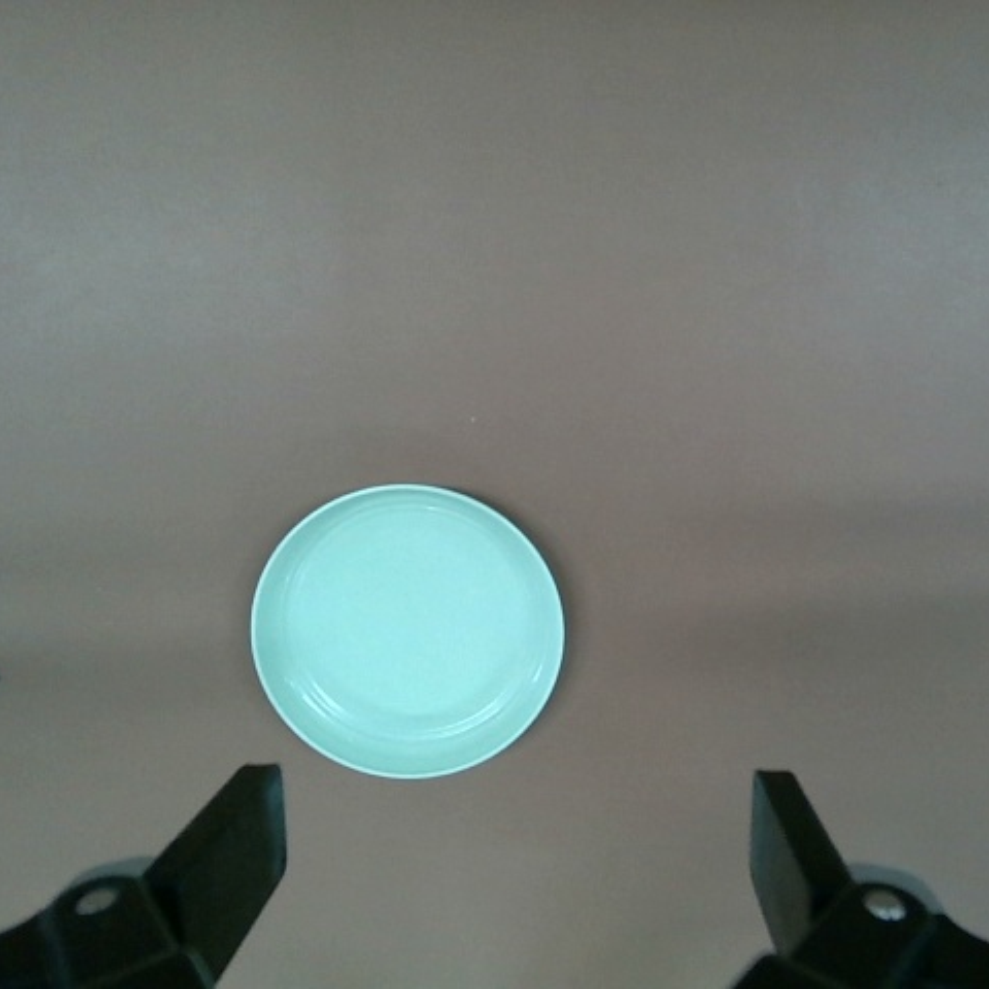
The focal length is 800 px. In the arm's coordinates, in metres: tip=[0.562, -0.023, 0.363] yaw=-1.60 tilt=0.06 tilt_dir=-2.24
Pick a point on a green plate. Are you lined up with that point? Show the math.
Green plate: pixel (408, 627)
Spot straight below the gripper: (528, 505)
Error right in the image ≈ -0.083 m
Error up in the image ≈ -0.080 m
Image right, in the arm's axes = (cos(yaw), sin(yaw)) = (cos(-1.60), sin(-1.60)) = (-0.029, -1.000)
Image up, in the arm's axes = (-sin(yaw), cos(yaw)) = (1.000, -0.029)
Move = error right × image right + error up × image up = -0.083 × (-0.029, -1.000) + (-0.080) × (1.000, -0.029) = (-0.078, 0.085) m
Target = tip + move = (0.562, -0.023) + (-0.078, 0.085) = (0.484, 0.062) m
Length of the move = √((-0.078)² + 0.085²) = 0.115 m
Lined up (within 0.02 m)? 0.115 ≥ 0.02, so no
